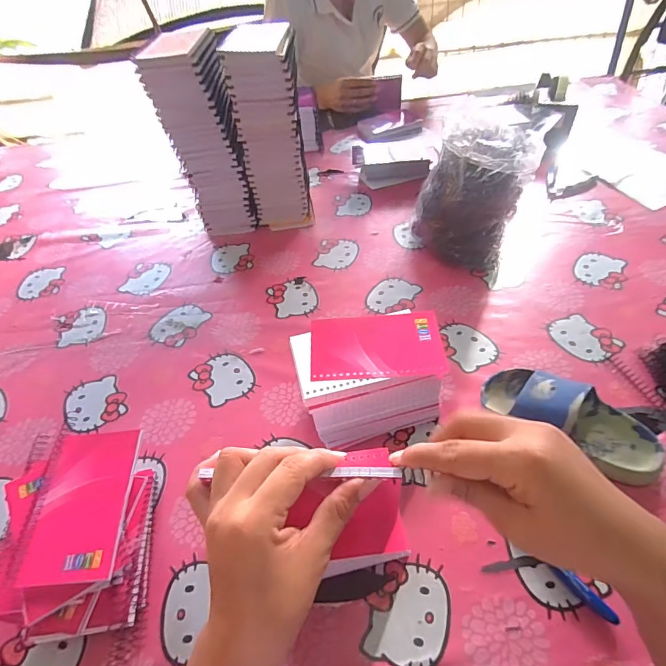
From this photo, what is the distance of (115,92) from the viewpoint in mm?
1562

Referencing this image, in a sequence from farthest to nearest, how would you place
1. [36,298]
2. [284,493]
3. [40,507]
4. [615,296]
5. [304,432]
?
[36,298], [615,296], [304,432], [40,507], [284,493]

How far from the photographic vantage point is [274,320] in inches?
24.18

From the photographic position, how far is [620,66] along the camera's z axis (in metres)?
1.701

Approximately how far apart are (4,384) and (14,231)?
0.437 m

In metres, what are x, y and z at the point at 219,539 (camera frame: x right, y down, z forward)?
(-0.061, 0.111, 0.226)

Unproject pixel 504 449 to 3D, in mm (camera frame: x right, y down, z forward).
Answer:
(92, 63, 226)

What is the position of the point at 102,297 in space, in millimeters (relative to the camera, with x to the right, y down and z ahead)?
(-368, -56, 671)

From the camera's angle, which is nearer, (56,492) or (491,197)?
(56,492)

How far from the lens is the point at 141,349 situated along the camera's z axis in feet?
1.951

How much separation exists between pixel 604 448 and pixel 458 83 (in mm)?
1703

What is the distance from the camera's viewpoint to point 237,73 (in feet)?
1.896

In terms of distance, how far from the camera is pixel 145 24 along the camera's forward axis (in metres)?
1.457

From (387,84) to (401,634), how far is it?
112.1cm

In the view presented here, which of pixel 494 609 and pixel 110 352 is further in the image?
pixel 110 352

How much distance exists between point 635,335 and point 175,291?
664mm

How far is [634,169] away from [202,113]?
0.808m

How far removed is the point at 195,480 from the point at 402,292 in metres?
0.438

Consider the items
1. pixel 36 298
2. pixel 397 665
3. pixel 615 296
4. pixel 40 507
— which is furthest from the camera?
pixel 36 298

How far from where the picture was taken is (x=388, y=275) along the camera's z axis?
2.172ft

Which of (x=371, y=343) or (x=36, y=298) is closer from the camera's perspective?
(x=371, y=343)

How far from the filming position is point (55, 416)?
533 mm

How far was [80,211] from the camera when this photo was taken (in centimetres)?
86.8
